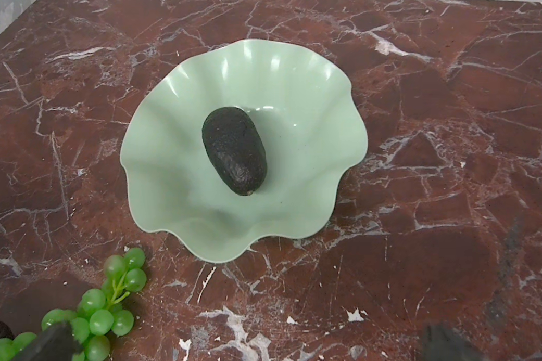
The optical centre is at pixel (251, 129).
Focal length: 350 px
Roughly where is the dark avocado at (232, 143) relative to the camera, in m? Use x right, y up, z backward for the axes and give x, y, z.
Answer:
-0.009, -0.005, -0.327
